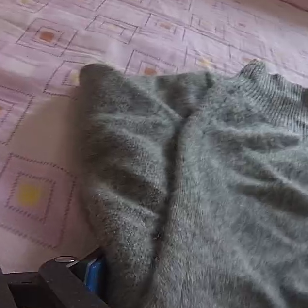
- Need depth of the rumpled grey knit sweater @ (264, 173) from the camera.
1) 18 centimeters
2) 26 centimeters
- 1) 18 centimeters
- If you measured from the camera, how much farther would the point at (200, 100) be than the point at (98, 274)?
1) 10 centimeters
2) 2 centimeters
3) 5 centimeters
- 1) 10 centimeters
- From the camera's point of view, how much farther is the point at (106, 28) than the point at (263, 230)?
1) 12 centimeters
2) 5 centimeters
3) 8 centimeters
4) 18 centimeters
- 1) 12 centimeters
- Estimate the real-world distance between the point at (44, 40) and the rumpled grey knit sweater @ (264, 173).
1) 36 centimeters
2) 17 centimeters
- 2) 17 centimeters
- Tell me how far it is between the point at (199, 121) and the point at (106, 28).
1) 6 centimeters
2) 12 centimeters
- 2) 12 centimeters
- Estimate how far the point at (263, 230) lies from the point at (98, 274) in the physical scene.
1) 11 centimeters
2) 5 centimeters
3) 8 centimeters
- 3) 8 centimeters
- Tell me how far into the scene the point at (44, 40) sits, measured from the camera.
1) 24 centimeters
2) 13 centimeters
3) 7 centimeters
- 1) 24 centimeters
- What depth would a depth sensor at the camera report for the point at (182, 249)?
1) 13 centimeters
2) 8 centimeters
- 1) 13 centimeters
